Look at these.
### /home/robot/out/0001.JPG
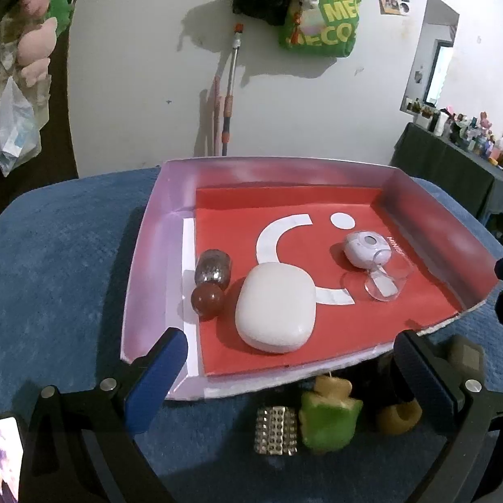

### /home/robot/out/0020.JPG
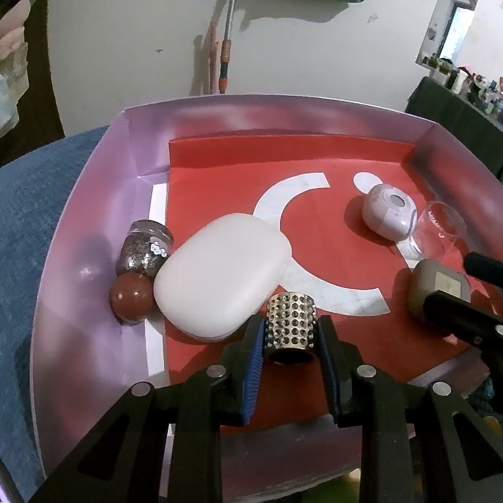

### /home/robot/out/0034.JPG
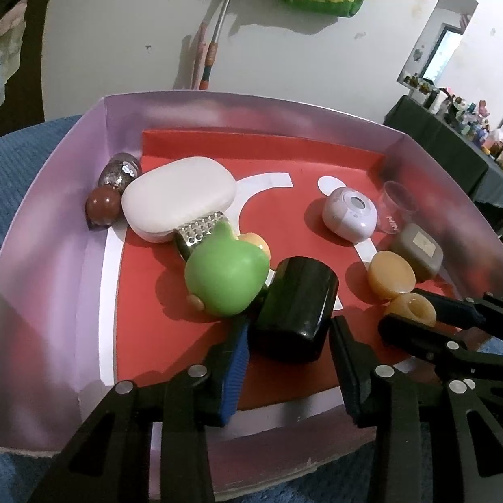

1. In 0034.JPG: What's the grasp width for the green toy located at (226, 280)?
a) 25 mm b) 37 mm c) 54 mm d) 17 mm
b)
